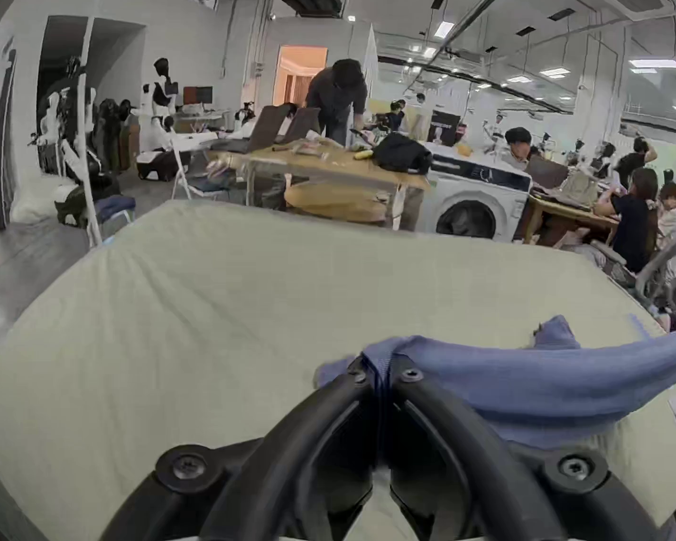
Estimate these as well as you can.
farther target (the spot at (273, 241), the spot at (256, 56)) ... the spot at (256, 56)
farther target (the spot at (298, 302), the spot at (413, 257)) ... the spot at (413, 257)
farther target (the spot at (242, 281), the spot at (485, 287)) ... the spot at (485, 287)
